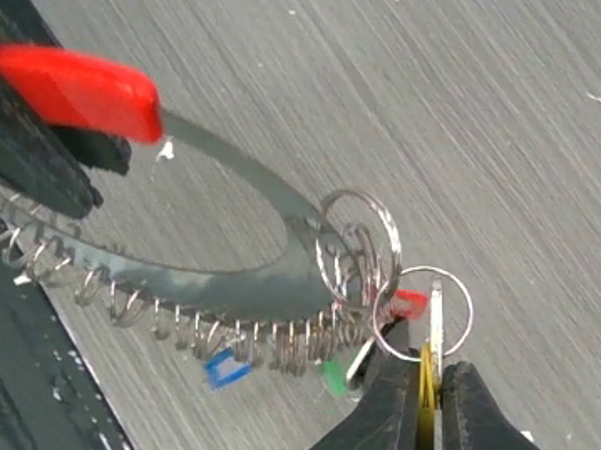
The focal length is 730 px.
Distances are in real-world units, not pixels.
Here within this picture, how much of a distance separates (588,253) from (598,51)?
155mm

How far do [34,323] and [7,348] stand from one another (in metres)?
0.019

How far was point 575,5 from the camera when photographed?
513mm

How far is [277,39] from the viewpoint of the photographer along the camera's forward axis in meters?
0.502

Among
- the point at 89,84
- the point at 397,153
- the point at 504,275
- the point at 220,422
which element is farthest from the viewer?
the point at 397,153

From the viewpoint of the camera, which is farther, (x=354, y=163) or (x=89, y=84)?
(x=354, y=163)

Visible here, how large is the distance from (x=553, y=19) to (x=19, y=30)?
435 millimetres

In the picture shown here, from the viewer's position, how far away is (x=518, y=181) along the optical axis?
46.7 cm

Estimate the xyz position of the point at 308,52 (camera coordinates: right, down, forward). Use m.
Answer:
(0.008, -0.114, 0.499)

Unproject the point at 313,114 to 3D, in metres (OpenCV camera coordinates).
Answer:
(0.011, -0.071, 0.483)

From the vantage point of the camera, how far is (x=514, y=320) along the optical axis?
1.429ft

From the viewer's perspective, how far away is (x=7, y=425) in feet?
1.376

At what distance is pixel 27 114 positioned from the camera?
0.165m

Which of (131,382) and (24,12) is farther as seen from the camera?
(131,382)

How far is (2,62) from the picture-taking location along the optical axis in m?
0.158

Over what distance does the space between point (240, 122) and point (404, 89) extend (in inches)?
4.31

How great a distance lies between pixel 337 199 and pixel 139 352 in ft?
0.483

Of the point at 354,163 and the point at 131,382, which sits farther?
the point at 354,163

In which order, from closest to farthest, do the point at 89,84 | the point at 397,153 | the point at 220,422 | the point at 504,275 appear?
the point at 89,84
the point at 220,422
the point at 504,275
the point at 397,153

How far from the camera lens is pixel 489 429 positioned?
0.308ft

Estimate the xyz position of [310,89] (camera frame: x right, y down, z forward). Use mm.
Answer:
(9, -88, 490)

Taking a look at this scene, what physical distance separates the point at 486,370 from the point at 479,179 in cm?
12.6

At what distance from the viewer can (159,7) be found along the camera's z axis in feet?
1.671
